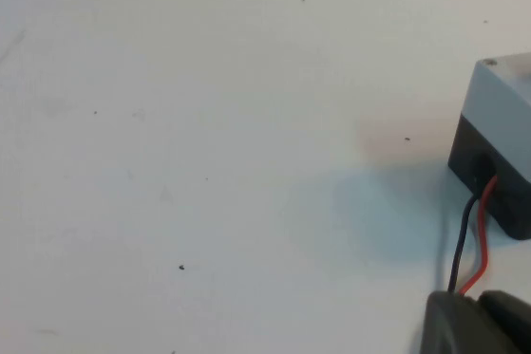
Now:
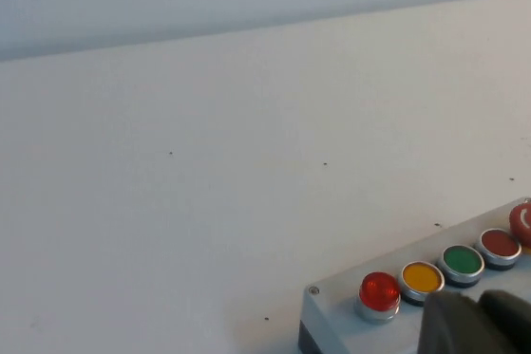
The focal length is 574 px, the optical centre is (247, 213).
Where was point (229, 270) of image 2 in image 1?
[363, 96]
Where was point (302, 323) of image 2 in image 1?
[463, 118]
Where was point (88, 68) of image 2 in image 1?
out of view
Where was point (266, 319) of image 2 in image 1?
[407, 139]
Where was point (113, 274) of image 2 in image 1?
[228, 89]
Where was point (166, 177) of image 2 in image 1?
[294, 21]
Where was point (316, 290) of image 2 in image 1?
[493, 63]
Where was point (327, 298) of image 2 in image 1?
[508, 68]
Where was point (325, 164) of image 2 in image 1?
[483, 21]
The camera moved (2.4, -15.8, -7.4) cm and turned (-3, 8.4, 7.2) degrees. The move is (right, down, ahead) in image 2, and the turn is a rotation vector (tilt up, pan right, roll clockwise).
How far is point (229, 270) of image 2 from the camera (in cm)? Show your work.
Same point in image 1: (363, 96)
Lens distortion: small
With the camera's turn undone = (363, 96) rotated by (3, -8.4, -7.2) degrees = (261, 58)
Shift in y = 58 - 270 = -212 px
Pixels from centre = 58 - 213 = -155 px
Depth = (focal length × move down - pixels from centre × move ahead) / shift = (574 × (-15.8) - (-155) × (-7.4)) / (-212) = (-9069.2 - 1147) / (-212) = -10216.2 / (-212) = 48.2 cm
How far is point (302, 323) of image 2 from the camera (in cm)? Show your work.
Same point in image 1: (463, 118)
Lens distortion: small
With the camera's turn undone = (463, 118) rotated by (3, -8.4, -7.2) degrees = (359, 71)
Shift in y = 71 - 323 = -252 px
Pixels from centre = 71 - 213 = -142 px
Depth = (focal length × move down - pixels from centre × move ahead) / shift = (574 × (-15.8) - (-142) × (-7.4)) / (-252) = (-9069.2 - 1050.8) / (-252) = -10120 / (-252) = 40.2 cm
